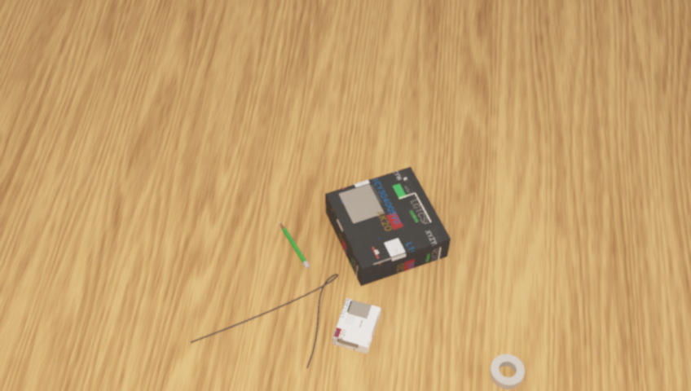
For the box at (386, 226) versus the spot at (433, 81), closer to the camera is the box at (386, 226).
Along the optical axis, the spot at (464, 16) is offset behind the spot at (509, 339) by 0.5 metres.
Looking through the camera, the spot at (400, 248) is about 1.9 metres away.
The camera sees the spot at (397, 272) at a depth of 1.9 metres.
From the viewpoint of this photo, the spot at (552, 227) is 2.0 metres away.
